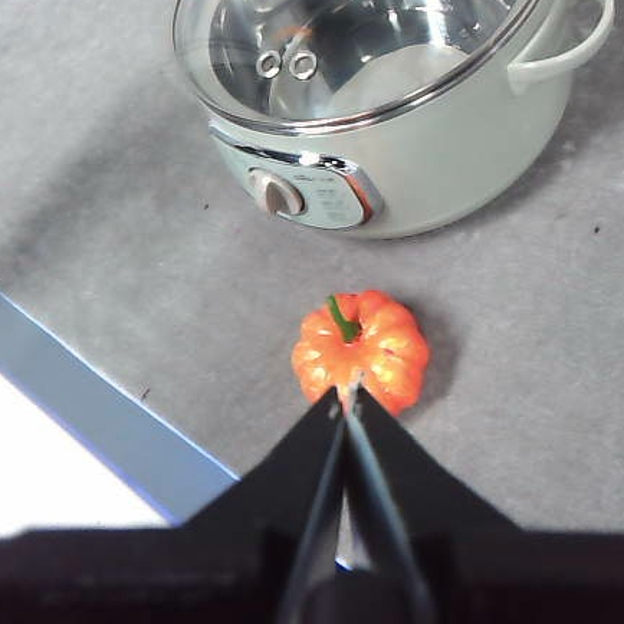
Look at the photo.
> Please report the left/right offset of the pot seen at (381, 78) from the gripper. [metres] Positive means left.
-0.029
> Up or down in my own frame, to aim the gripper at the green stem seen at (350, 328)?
down
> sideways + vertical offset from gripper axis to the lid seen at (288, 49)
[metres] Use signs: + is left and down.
[0.044, -0.055]
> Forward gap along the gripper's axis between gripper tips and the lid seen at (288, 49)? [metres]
0.416
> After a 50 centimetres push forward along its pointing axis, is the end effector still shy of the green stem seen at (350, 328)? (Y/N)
N
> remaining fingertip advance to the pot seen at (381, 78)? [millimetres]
421
